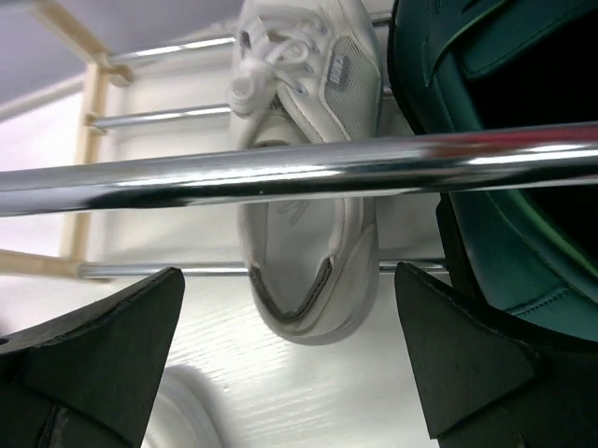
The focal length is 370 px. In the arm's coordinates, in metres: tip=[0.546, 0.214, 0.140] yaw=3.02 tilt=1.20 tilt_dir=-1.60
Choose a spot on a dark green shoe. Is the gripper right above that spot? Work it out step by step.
Dark green shoe: at (482, 64)
Spot straight below the gripper: (329, 301)
Error right in the image: about 0.083 m
Error up in the image: about 0.079 m
Image right, in the arm's axes = (cos(yaw), sin(yaw)) = (cos(3.02), sin(3.02)) = (-0.993, 0.121)
Image up, in the arm's axes = (-sin(yaw), cos(yaw)) = (-0.121, -0.993)
Move = error right * image right + error up * image up = 0.083 * (-0.993, 0.121) + 0.079 * (-0.121, -0.993) = (-0.092, -0.068) m
Target = tip + move = (0.546, 0.214) + (-0.092, -0.068) = (0.454, 0.146) m
Length of the move = sqrt((-0.092)^2 + (-0.068)^2) = 0.114 m
Lined up (within 0.02 m)? 0.114 >= 0.02, so no
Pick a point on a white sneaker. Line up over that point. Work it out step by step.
White sneaker: at (306, 86)
Spot straight below the gripper: (329, 301)
Error right in the image: about 0.010 m, ignoring height (the point only appears left of the landing spot because of the viewpoint)
Error up in the image: about 0.084 m
Image right, in the arm's axes = (cos(yaw), sin(yaw)) = (cos(3.02), sin(3.02)) = (-0.993, 0.121)
Image up, in the arm's axes = (-sin(yaw), cos(yaw)) = (-0.121, -0.993)
Move = error right * image right + error up * image up = 0.010 * (-0.993, 0.121) + 0.084 * (-0.121, -0.993) = (-0.020, -0.082) m
Target = tip + move = (0.546, 0.214) + (-0.020, -0.082) = (0.526, 0.132) m
Length of the move = sqrt((-0.020)^2 + (-0.082)^2) = 0.084 m
Lined up to begin with (within 0.02 m)? 0.084 >= 0.02, so no
